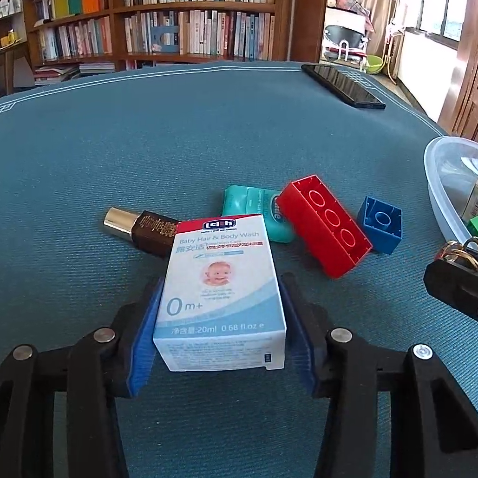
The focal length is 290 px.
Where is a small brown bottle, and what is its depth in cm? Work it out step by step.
Location: (150, 231)
Edges: (134, 244), (145, 210)
Apparent size = √((145 − 134)² + (244 − 210)²) = 36 px
Physical size ≈ 2.2 cm
Distance = focal length × physical size / apparent size = 290 × 2.2 / 36 = 17.7 cm
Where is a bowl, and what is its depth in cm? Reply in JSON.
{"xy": [452, 160], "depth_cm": 23.3}
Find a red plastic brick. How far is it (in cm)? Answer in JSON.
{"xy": [331, 235], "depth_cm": 15.2}
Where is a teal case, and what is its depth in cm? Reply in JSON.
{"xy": [241, 200], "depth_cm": 19.1}
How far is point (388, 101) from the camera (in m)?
0.40
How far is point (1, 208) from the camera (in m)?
0.20
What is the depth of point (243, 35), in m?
1.02
